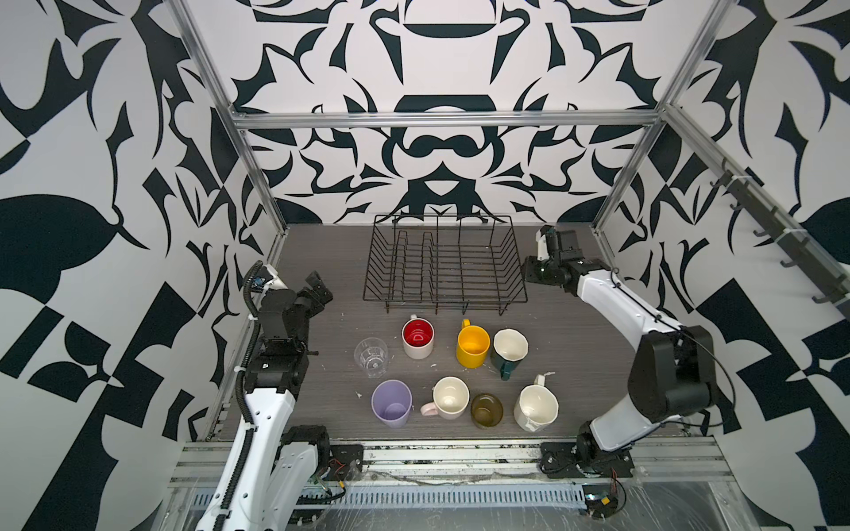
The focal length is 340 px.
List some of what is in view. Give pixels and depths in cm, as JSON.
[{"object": "lavender plastic cup", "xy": [392, 399], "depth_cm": 72.9}, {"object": "clear glass tumbler", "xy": [371, 355], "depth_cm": 91.0}, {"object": "dark green mug white inside", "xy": [509, 344], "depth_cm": 85.9}, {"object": "cream white mug", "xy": [537, 405], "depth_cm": 83.2}, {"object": "cream mug pink handle", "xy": [450, 395], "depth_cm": 83.8}, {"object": "aluminium frame crossbar", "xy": [237, 120], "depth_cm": 94.8}]
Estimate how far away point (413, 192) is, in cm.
116.9
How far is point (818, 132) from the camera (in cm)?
57.8
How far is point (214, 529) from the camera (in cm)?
38.5
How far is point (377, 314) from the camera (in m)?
0.995
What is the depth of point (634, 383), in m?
0.502
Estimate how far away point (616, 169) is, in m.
1.108
